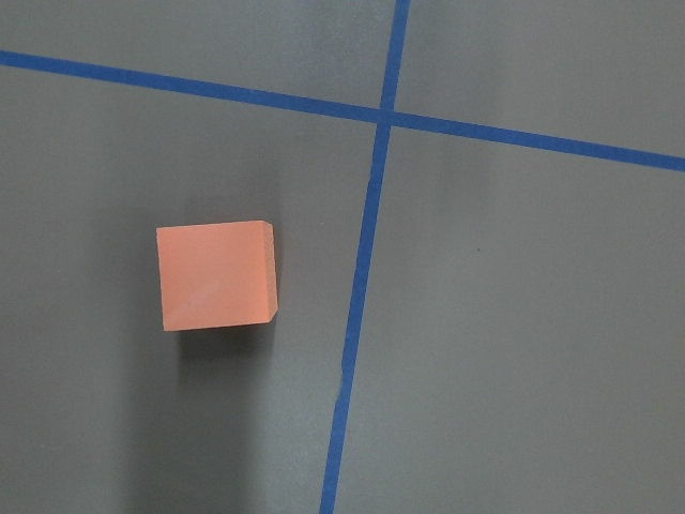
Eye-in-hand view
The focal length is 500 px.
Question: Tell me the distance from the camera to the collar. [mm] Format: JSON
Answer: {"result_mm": null}

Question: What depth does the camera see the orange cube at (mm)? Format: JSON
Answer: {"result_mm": 292}

